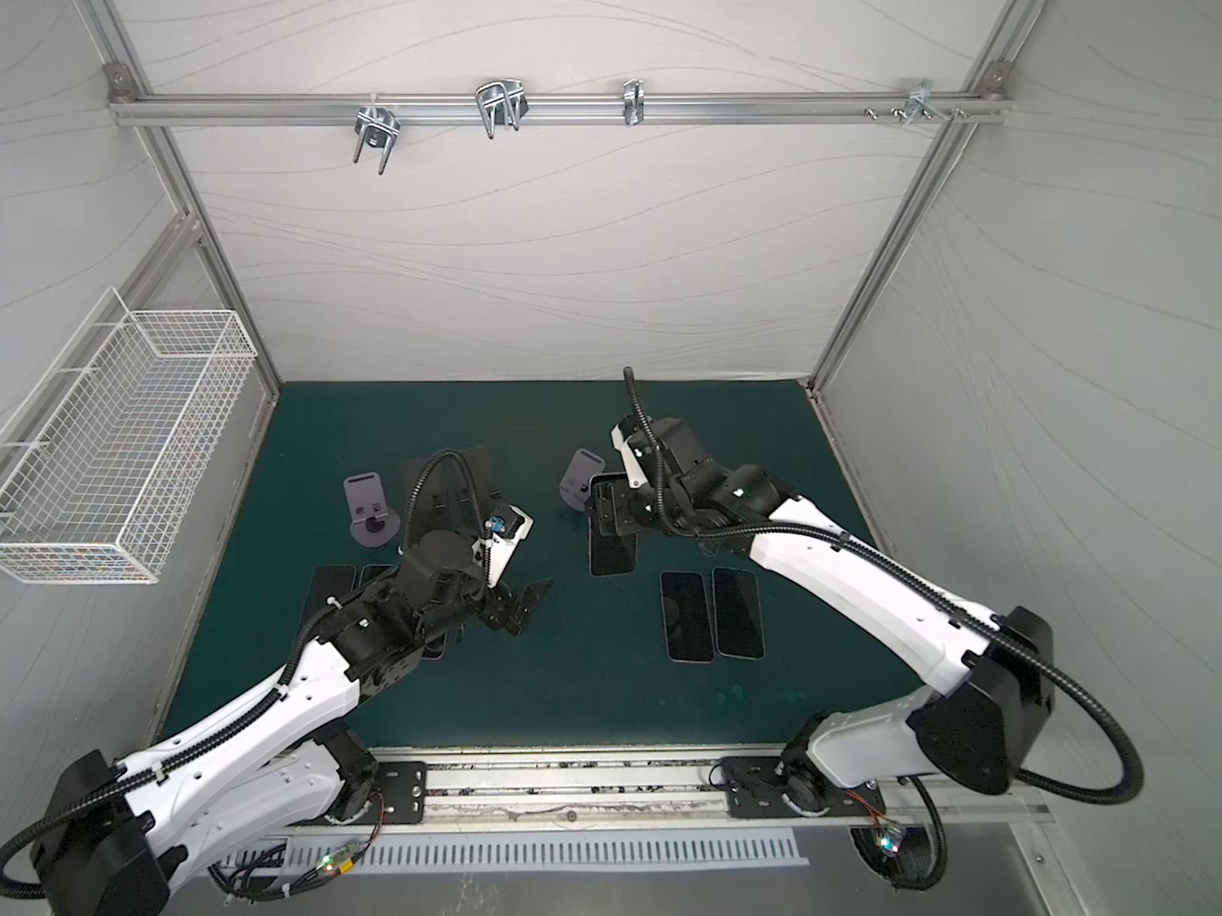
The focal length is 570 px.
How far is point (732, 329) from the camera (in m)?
1.185
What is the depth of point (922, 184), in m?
0.922
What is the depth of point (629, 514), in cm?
70.4
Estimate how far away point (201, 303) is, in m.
1.012
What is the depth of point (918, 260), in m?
0.976
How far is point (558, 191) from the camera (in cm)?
93.1
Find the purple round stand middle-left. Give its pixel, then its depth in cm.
(372, 519), 97.5 cm
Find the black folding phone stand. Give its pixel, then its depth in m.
(420, 478), 0.960 m
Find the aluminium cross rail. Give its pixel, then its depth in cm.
(961, 107), 80.7 cm
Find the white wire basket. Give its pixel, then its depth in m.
(100, 472), 0.698 m
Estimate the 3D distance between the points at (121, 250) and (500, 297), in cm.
60.2
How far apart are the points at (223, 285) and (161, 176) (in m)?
0.201
